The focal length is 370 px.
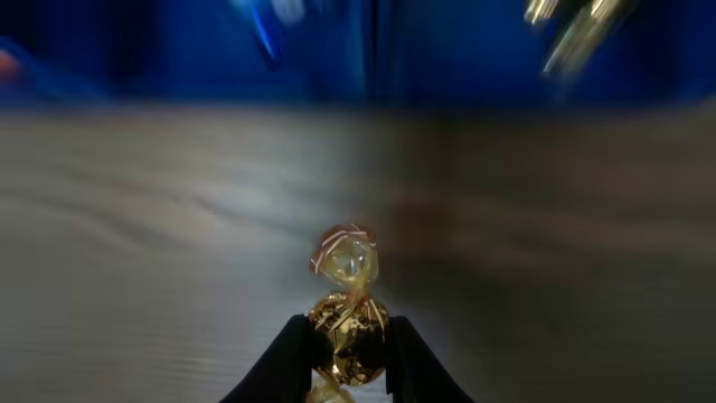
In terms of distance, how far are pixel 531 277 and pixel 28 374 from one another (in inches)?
9.23

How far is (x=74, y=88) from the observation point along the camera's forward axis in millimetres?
161

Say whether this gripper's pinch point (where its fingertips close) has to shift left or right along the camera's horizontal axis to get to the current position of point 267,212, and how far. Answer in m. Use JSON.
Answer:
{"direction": "left", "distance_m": 0.039}

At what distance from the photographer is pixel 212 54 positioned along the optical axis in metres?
0.156

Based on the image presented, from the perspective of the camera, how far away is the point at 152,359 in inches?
6.59

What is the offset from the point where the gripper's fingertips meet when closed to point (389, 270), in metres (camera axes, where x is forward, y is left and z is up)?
(0.060, -0.014, 0.002)

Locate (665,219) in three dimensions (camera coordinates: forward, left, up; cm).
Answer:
(15.2, -12.9, -0.6)

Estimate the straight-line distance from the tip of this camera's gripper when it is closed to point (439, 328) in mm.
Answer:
74

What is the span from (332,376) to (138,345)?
126 millimetres

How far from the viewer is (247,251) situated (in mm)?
163

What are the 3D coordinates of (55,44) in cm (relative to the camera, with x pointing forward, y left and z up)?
(15.7, 13.0, 6.9)

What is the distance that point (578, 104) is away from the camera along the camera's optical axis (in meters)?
0.151

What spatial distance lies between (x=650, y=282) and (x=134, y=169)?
22.9cm

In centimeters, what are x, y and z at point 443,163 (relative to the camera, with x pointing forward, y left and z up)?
(15.6, -3.7, 1.7)

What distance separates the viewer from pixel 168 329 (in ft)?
0.545

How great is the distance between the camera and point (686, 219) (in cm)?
15.1

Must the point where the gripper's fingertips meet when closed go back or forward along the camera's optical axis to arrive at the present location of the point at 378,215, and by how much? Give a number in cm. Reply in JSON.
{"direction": "forward", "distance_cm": 5.9}

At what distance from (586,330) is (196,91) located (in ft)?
0.651

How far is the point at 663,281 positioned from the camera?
154 mm

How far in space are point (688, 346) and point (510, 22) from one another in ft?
0.511

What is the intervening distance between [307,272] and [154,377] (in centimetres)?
8.7

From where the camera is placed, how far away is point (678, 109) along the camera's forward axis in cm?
14.9
